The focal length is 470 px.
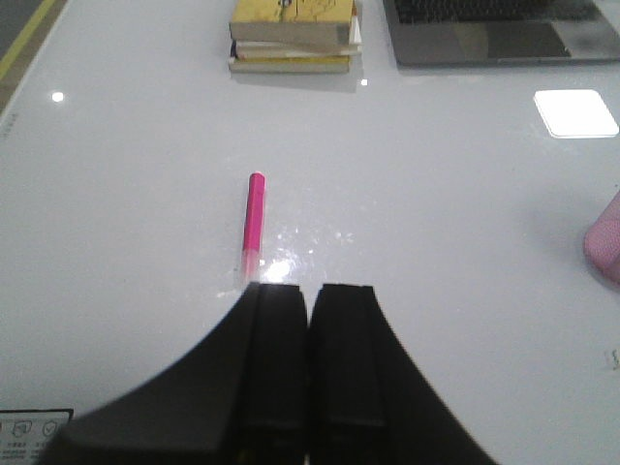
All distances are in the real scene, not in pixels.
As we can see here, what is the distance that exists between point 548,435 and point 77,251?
0.415m

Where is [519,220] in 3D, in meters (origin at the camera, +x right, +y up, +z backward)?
(0.199, -0.009, -0.455)

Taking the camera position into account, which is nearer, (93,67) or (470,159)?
(470,159)

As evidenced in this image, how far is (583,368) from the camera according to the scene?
0.368 meters

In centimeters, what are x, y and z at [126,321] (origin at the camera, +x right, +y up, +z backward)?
(-15.3, -9.2, -39.8)

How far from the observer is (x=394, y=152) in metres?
0.514

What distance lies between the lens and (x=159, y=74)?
607 mm

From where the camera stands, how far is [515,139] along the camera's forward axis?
1.714ft

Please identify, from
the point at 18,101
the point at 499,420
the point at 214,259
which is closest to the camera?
the point at 499,420

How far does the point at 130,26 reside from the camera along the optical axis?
2.226 feet

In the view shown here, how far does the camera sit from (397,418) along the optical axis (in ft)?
0.237

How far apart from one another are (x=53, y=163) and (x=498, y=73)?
52.9 cm

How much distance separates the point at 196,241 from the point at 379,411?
1.281ft

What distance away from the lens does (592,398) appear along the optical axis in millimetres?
354

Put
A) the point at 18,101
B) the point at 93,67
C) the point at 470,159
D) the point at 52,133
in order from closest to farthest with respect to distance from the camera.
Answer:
1. the point at 470,159
2. the point at 52,133
3. the point at 18,101
4. the point at 93,67

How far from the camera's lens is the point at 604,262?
1.334ft

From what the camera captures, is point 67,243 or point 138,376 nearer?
point 138,376

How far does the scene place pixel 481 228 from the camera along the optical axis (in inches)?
17.74

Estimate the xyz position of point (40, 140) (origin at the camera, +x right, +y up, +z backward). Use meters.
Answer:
(-0.302, 0.078, -0.535)

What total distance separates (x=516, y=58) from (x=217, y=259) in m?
0.447

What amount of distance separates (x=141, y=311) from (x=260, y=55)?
34.6 cm

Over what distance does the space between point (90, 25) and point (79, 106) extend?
0.182 metres

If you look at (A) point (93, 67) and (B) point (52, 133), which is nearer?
(B) point (52, 133)
